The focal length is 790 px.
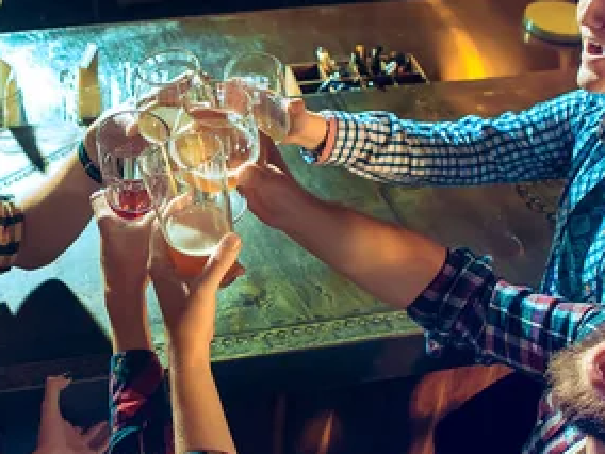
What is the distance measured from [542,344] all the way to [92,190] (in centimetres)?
115

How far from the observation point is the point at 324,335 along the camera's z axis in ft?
6.88

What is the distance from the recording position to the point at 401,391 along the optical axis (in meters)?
2.48

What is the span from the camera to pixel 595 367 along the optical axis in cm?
160

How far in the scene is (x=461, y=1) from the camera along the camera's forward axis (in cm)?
373

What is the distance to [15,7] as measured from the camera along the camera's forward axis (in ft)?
18.4

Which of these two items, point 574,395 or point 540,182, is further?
point 540,182

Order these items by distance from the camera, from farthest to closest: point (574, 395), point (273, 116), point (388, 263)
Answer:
point (273, 116)
point (388, 263)
point (574, 395)

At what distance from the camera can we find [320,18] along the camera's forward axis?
3.51 m

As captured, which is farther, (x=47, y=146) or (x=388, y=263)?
(x=47, y=146)

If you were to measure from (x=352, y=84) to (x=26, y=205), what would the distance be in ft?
5.04

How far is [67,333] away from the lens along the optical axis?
6.63 ft

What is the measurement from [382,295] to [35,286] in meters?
0.94

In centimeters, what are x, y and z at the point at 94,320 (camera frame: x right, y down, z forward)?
(-56, 25, 206)

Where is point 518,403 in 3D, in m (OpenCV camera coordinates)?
(0.63, 0.52, 2.40)

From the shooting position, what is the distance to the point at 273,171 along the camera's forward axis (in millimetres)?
1924

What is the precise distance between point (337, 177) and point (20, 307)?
1.06 metres

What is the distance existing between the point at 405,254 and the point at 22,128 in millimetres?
1391

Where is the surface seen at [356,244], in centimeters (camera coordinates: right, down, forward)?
(13, 4, 190)

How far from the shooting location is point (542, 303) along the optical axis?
1869mm

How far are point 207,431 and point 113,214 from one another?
0.52m

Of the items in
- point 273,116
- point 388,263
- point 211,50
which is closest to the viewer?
point 388,263
